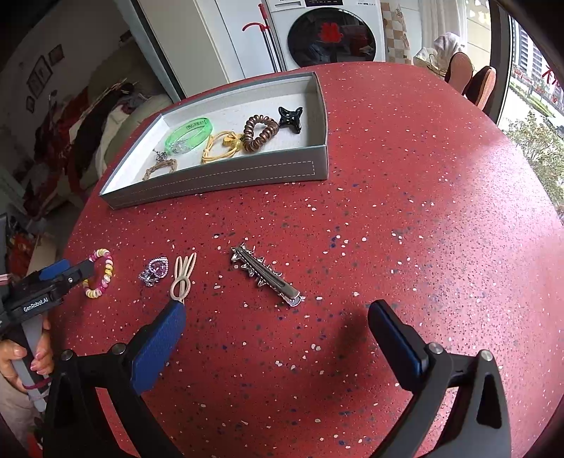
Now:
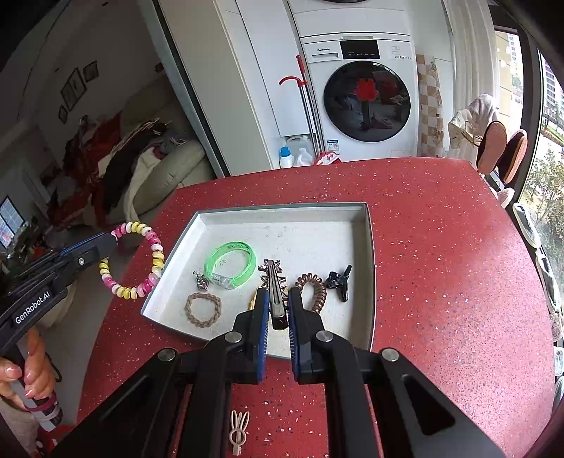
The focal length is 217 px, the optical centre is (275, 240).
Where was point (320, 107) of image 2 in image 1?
[284, 51]
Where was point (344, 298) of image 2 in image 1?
[297, 130]
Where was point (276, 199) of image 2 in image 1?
hidden
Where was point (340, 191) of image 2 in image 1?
hidden
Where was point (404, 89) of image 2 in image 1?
[369, 32]
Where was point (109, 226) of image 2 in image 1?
[82, 191]
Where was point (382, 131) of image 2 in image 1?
hidden
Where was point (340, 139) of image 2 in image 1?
hidden
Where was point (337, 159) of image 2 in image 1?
hidden
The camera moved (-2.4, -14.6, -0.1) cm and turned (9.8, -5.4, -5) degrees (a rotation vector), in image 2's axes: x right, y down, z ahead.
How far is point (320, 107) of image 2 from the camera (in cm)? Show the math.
Same point in image 1: (284, 51)
Lens distortion: too large to triangulate
Depth ≈ 102.7 cm
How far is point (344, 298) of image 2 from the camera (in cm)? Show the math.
Same point in image 1: (297, 130)
Lens distortion: too large to triangulate
Depth ≈ 22.9 cm
